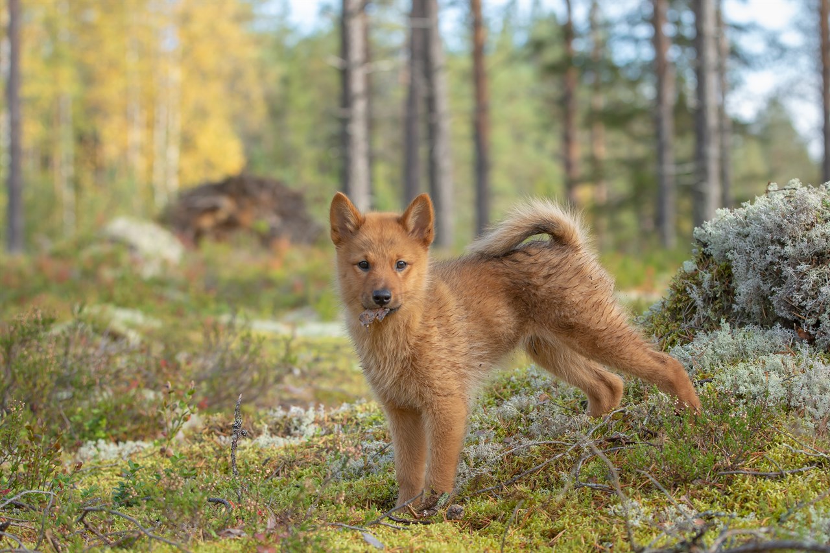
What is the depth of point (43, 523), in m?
3.012
